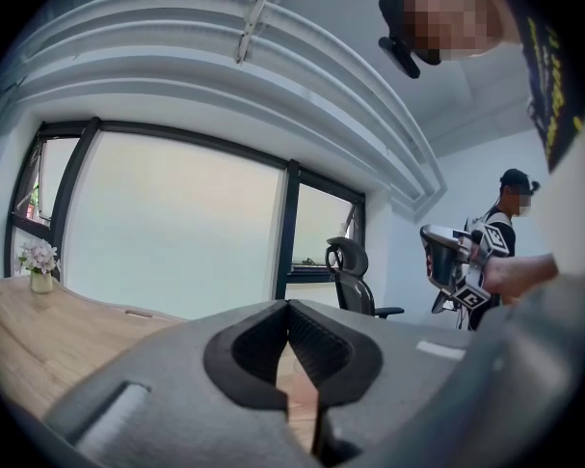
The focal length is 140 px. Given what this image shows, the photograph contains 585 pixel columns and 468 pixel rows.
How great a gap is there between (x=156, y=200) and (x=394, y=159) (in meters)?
1.977

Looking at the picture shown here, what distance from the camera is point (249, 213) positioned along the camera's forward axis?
101.0 cm

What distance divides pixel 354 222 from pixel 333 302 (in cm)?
88.7

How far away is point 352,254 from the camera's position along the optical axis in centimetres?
56.0

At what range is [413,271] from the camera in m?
1.638

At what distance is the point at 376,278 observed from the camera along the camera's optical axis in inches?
49.74

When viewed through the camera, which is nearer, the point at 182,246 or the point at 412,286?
the point at 182,246

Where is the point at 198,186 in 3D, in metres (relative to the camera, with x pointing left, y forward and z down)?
(0.630, 0.846, -0.317)

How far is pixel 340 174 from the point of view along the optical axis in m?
1.214

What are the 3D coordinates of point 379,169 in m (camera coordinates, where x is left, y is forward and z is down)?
(-0.890, 1.298, -0.660)

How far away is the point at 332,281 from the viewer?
1.242m

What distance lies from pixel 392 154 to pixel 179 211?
1.774m

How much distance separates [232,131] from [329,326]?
1.100 m

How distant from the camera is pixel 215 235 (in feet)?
2.917

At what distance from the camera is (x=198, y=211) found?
841 mm

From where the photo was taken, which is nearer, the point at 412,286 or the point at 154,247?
the point at 154,247

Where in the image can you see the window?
(174, 229)

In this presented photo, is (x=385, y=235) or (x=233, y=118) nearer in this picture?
(x=233, y=118)
